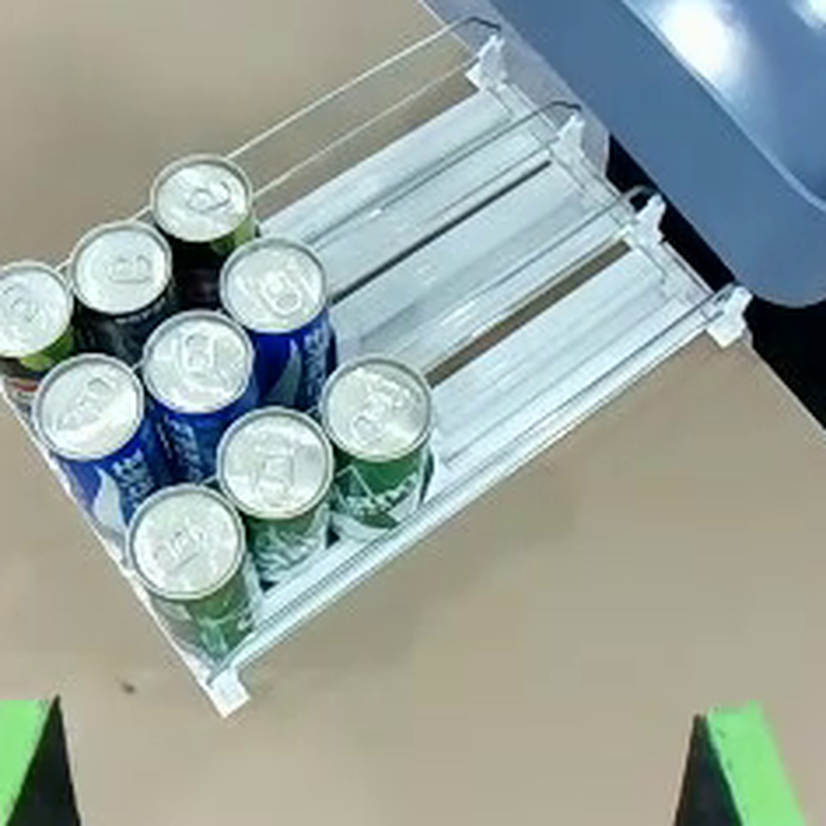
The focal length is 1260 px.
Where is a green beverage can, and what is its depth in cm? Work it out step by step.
Pixel: (190, 554)
Opposite edges: (147, 597), (246, 552)
Apparent size = √((246 − 147)² + (597 − 552)²) = 109 px
Physical size ≈ 4.7 cm
Depth = focal length × physical size / apparent size = 1260 × 4.7 / 109 = 54.3 cm
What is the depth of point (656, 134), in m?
0.507
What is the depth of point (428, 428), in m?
0.564
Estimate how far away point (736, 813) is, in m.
0.120
